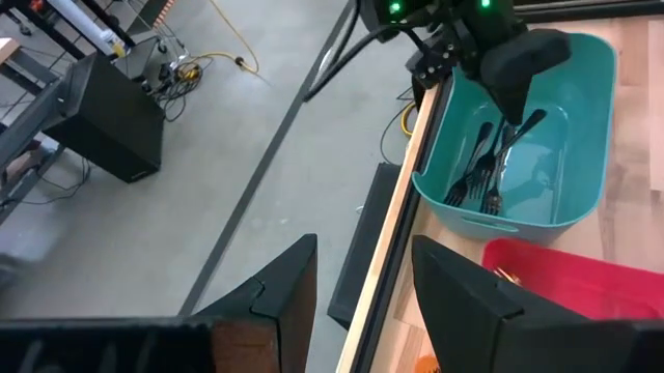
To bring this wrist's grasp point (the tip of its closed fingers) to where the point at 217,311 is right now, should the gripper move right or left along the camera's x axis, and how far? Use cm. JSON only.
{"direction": "left", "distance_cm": 3.1}

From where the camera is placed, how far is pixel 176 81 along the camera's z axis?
8.676 feet

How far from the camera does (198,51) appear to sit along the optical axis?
2788 millimetres

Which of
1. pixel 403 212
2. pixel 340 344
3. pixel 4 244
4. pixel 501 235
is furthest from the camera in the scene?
pixel 4 244

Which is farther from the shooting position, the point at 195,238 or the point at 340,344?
the point at 195,238

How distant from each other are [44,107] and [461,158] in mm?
2282

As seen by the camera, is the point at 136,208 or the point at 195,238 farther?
the point at 136,208

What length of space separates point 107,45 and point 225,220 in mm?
2264

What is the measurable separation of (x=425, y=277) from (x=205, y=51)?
3.098 m

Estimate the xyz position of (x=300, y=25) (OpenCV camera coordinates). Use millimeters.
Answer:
(-255, -1214, 2467)

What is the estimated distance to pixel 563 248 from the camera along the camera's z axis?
0.413 metres

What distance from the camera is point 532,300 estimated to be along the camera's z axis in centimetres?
6.4

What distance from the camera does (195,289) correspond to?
1.619 m

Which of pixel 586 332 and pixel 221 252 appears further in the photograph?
pixel 221 252

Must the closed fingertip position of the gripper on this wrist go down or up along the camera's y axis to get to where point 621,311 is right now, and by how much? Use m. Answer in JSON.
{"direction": "down", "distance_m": 0.114}

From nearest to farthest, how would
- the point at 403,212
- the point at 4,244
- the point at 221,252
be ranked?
the point at 403,212
the point at 221,252
the point at 4,244

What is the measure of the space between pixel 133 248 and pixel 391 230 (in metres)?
1.913

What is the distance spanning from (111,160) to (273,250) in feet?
4.058

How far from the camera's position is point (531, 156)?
0.482 meters

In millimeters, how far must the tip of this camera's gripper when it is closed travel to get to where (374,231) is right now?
776

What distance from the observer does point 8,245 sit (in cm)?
235.4

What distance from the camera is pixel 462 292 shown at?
7.2 cm

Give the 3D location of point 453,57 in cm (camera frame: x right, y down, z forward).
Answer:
(11.8, -13.1, 33.0)

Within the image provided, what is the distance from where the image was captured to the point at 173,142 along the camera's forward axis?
2.283 meters

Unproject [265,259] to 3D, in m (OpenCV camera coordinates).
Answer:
(-0.325, 0.325, 1.562)

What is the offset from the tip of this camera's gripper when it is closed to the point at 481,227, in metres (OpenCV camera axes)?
(0.160, 0.024, 0.277)

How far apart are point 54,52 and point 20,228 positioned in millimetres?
1670
